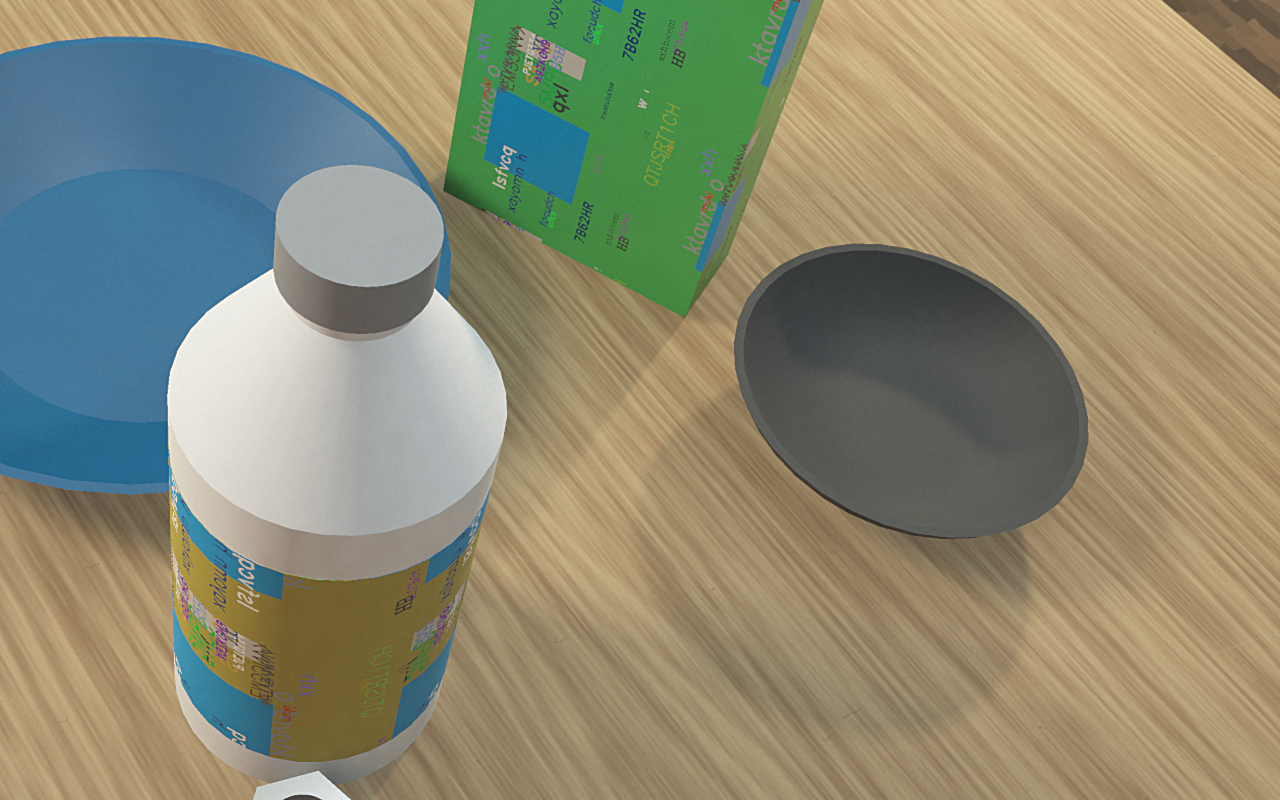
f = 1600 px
Q1. will need to grip the bottle, how wide is it
A rough figure will do. Use a full sentence.
A1. From the image, the width of the bottle is estimated at 7 cm.

Q2. Which one's further back, the bottle or the bowl at [910, 391]? Use a full sentence.
A2. Of the bottle and the bowl at [910, 391], the one sitting further away is the bowl.

